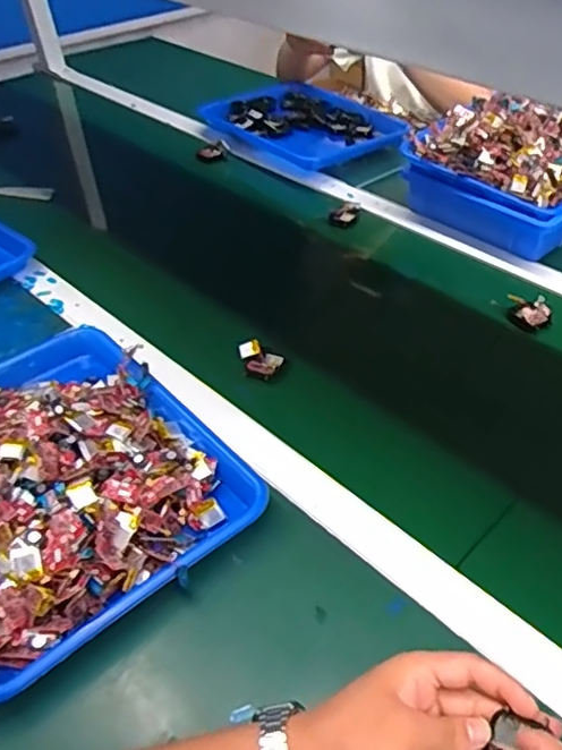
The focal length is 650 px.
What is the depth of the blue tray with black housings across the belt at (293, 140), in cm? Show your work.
Opposite edges: (198, 110), (410, 130)
Real span ≈ 38.8 cm
Span in pixels = √((410 − 198)² + (130 − 110)²) = 213 px
Distance from the camera = focal length × real span ÷ span in pixels = 650 × 38.8 ÷ 213 = 118.4 cm
